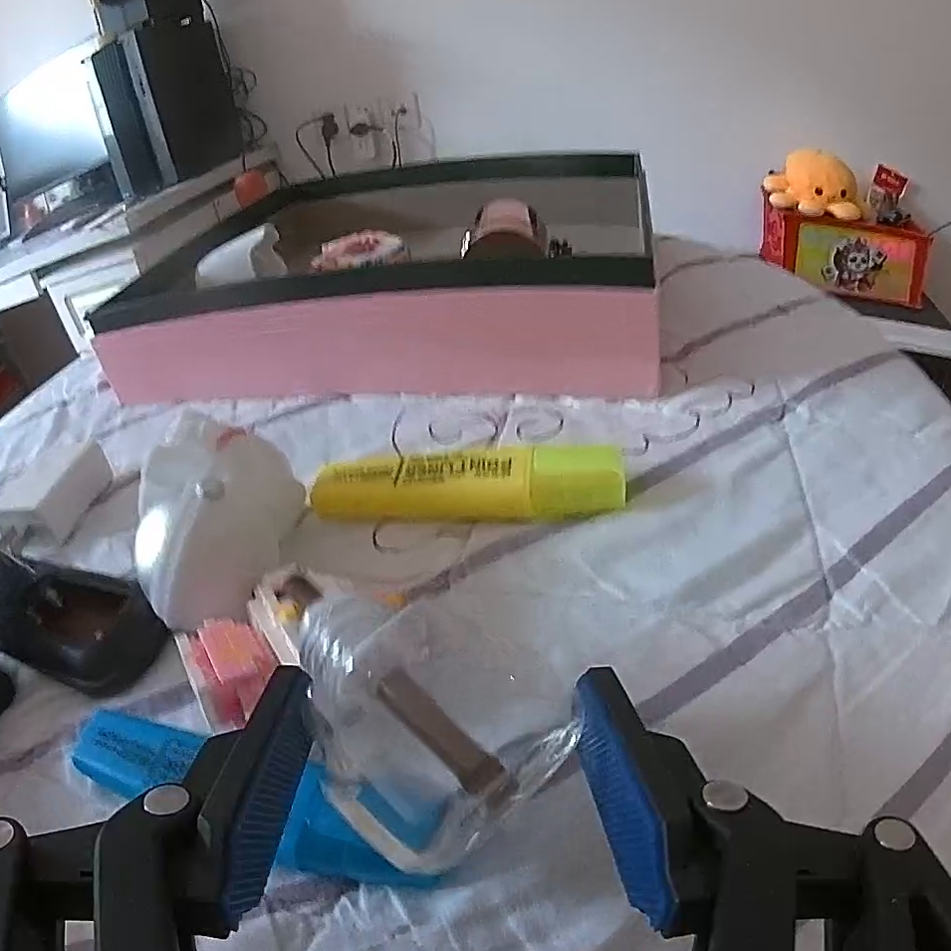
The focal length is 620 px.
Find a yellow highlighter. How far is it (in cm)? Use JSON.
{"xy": [554, 481], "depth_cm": 18.1}
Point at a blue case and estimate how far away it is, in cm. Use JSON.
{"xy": [128, 756], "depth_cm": 13.5}
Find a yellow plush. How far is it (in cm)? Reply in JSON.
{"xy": [814, 184], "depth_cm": 81.8}
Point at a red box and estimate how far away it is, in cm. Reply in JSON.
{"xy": [869, 261], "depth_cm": 85.7}
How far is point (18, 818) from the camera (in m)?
0.131
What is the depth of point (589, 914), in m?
0.101
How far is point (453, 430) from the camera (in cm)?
22.9
